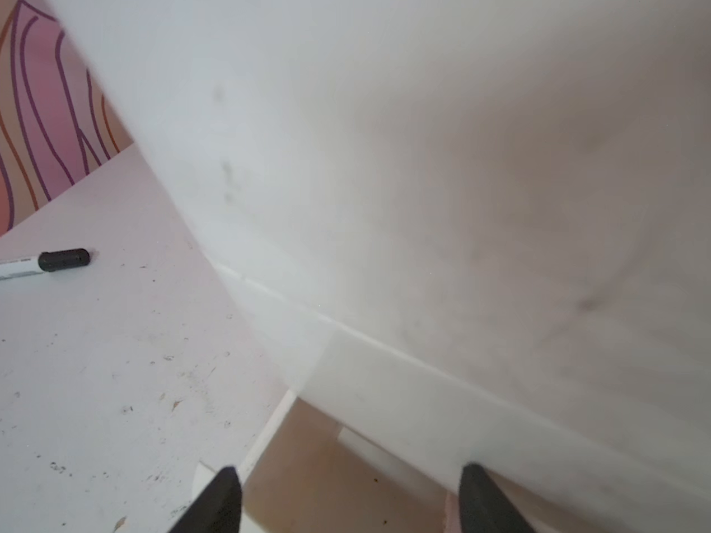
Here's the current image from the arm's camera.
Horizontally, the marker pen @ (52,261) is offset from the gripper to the left.
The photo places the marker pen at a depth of 33.1 centimeters.
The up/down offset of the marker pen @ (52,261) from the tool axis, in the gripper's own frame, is 5.3 centimeters down.
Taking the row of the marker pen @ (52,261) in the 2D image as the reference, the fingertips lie below it.
